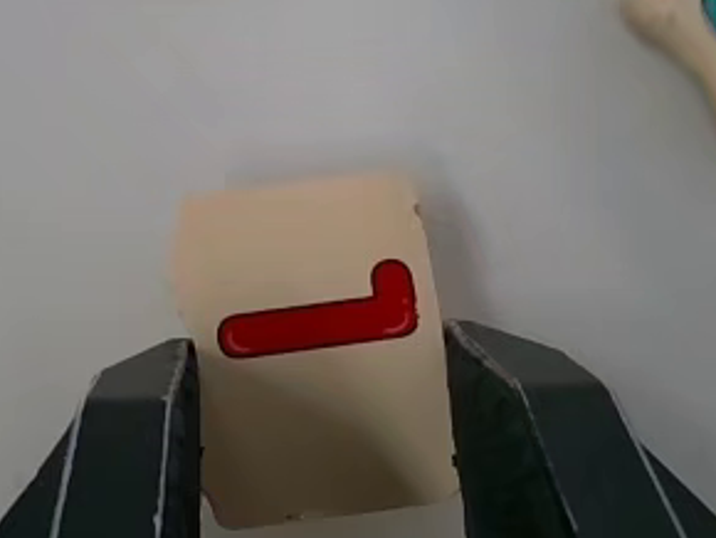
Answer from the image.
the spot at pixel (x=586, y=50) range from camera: 125 millimetres
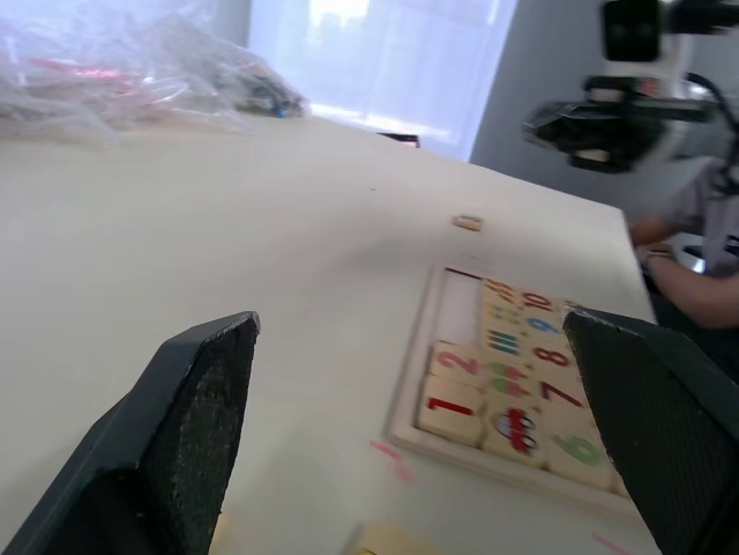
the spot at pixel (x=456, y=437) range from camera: 185 millimetres
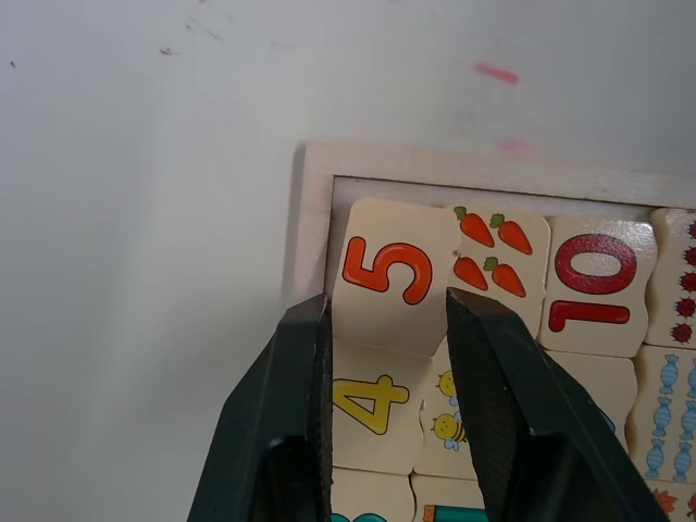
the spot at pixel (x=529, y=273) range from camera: 110 millimetres
